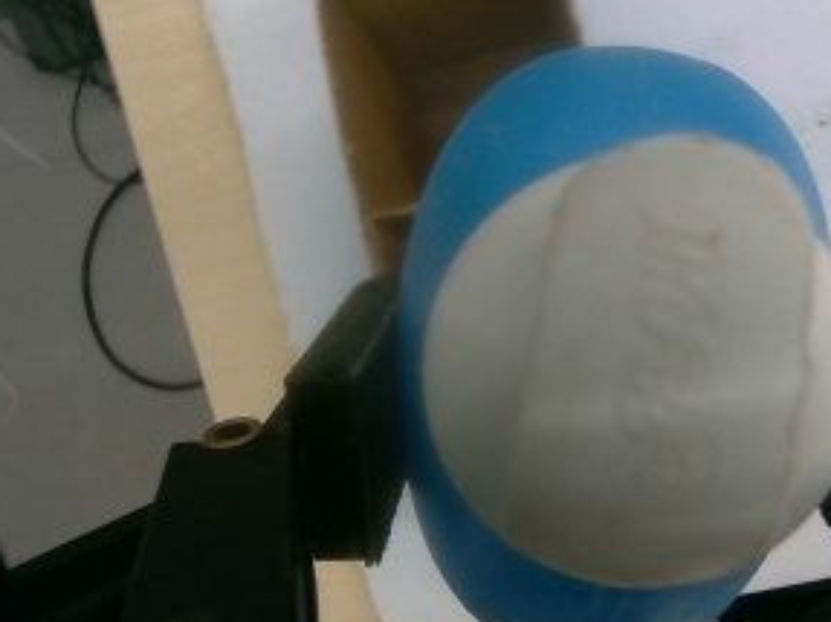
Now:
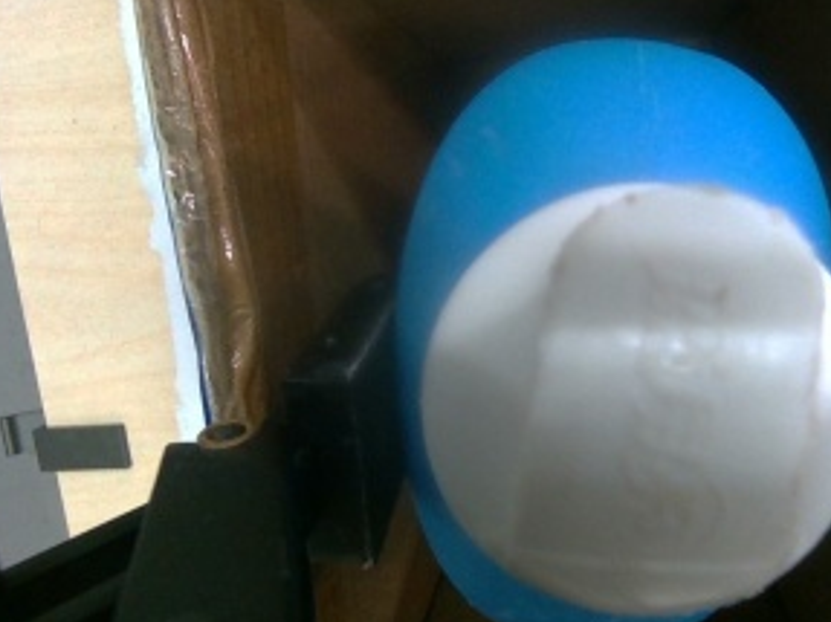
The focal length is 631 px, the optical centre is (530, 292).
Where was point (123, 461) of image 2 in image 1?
hidden
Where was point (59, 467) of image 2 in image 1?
hidden
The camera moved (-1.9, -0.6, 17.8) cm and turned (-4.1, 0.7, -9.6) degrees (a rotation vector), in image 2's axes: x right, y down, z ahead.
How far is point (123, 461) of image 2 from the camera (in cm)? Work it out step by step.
Same point in image 1: hidden, so can't triangulate
Depth by eye ≈ 28.6 cm
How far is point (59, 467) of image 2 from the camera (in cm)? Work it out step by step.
Same point in image 1: hidden, so can't triangulate
Depth by eye ≈ 29.0 cm
